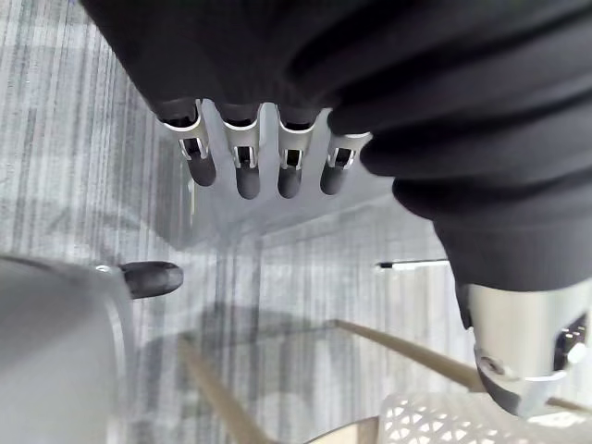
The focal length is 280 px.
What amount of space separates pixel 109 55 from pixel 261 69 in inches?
25.03

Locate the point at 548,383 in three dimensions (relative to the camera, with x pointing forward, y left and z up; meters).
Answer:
(0.107, -0.094, -0.059)

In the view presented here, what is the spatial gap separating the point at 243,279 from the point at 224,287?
42 millimetres

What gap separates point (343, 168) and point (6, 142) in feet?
1.94

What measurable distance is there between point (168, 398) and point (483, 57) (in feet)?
2.08

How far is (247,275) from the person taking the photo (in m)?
0.60

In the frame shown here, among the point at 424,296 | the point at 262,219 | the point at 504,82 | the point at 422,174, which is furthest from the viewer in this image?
the point at 424,296

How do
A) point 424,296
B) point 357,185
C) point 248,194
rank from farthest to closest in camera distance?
point 424,296 → point 357,185 → point 248,194

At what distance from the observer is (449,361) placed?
34.8cm

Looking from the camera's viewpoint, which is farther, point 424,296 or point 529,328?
point 424,296

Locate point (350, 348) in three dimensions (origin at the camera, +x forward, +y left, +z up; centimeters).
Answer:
(69.0, -11.5, -28.7)

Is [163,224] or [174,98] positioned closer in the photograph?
[174,98]

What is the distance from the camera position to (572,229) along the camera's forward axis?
0.06 meters

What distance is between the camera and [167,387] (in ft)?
1.68

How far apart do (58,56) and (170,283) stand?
44.2 cm

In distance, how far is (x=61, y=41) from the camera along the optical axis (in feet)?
1.60

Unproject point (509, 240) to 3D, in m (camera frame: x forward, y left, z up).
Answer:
(0.068, -0.050, -0.002)

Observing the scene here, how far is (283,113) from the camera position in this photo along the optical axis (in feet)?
0.32

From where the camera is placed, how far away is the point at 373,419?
0.25 metres

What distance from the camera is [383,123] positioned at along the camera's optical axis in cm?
6.4

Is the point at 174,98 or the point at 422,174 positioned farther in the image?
the point at 174,98

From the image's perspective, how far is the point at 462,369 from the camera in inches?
12.69

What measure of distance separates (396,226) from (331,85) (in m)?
0.30
